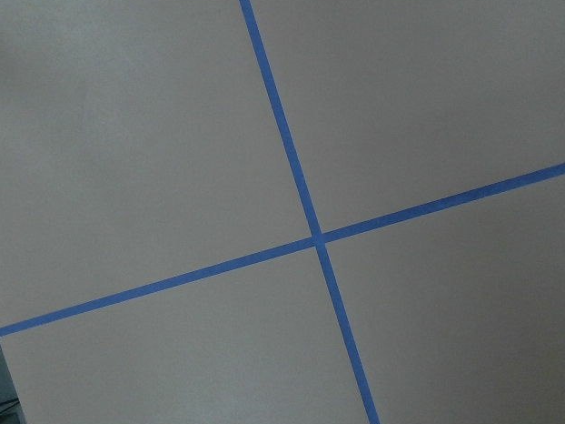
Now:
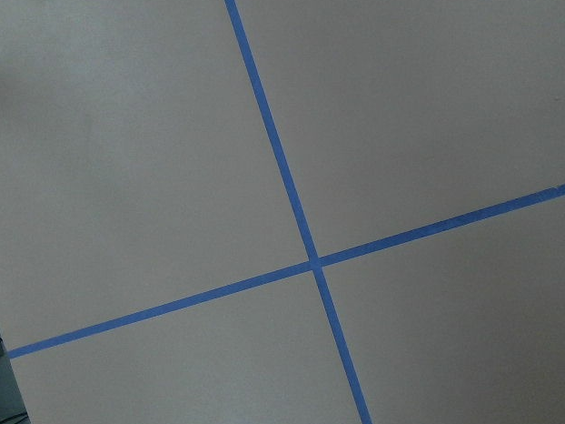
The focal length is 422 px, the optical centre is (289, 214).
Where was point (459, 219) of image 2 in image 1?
[468, 195]
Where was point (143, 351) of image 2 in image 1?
[138, 330]
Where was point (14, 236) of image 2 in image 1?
[4, 209]
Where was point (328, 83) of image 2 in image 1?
[335, 51]
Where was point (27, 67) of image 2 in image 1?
[19, 32]
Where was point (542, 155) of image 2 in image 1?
[556, 128]
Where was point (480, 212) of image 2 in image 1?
[491, 187]
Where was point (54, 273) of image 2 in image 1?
[44, 248]
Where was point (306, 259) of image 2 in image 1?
[309, 235]
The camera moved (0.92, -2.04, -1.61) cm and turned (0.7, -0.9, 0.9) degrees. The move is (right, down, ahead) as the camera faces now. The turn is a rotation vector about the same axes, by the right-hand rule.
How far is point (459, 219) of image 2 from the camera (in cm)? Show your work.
Same point in image 1: (468, 195)
Lens distortion: small
With the camera's turn undone = (468, 195) rotated by (-0.7, 0.9, -0.9) degrees = (475, 197)
Shift in y = 197 - 219 = -22 px
Pixels from centre = 197 - 214 = -17 px
Depth = (focal length * move down - pixels from centre * move ahead) / shift = (422 * (-2.04) - (-17) * (-1.61)) / (-22) = (-860.88 - 27.37) / (-22) = -888.25 / (-22) = 40.4 cm
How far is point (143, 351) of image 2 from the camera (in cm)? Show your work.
Same point in image 1: (138, 330)
Lens distortion: small
With the camera's turn undone = (138, 330) rotated by (-0.7, 0.9, -0.9) degrees = (147, 337)
Shift in y = 337 - 351 = -14 px
Pixels from centre = 337 - 214 = 123 px
Depth = (focal length * move down - pixels from centre * move ahead) / shift = (422 * (-2.04) - 123 * (-1.61)) / (-14) = (-860.88 - (-198.03)) / (-14) = -662.85 / (-14) = 47.3 cm
